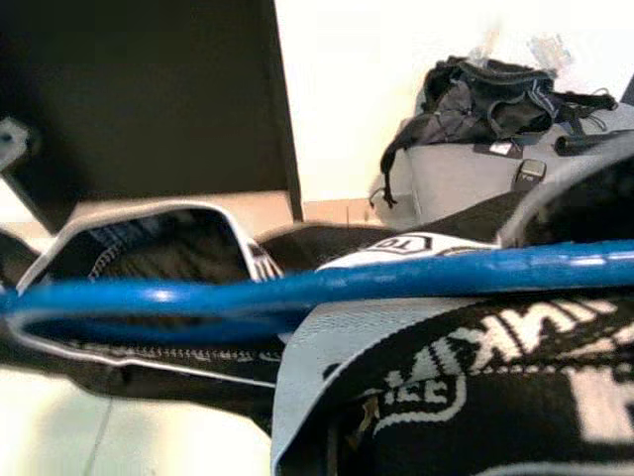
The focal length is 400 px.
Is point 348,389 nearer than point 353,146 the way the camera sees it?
Yes

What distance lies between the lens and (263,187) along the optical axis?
1218 mm

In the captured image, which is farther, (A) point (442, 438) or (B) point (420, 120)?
(B) point (420, 120)

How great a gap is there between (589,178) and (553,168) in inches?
30.08

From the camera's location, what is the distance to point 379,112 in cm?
92.7

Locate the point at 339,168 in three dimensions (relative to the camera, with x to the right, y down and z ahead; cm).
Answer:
(5.9, -16.6, 103.6)

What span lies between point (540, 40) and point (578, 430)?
32.73 inches

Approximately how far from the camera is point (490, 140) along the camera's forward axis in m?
0.772

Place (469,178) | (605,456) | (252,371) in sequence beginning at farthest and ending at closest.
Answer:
(469,178) > (252,371) > (605,456)

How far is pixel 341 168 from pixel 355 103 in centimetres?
17.7

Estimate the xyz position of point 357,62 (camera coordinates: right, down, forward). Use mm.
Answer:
(87, -360, 855)

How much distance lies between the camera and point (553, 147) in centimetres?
76.4

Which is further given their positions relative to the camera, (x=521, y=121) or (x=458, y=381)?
(x=521, y=121)

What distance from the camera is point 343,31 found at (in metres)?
0.815

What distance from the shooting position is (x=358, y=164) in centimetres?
102.4

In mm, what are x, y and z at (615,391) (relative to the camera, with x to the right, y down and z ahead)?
(52, 28, 70)

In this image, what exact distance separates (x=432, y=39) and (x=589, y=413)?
875 mm

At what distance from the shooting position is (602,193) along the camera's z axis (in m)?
0.076

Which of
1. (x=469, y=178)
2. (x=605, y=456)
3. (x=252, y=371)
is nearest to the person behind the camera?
(x=605, y=456)

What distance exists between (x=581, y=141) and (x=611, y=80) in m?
0.242

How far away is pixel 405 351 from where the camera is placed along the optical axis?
7.5 centimetres

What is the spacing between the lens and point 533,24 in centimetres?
74.9

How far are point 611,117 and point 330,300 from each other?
0.979 m
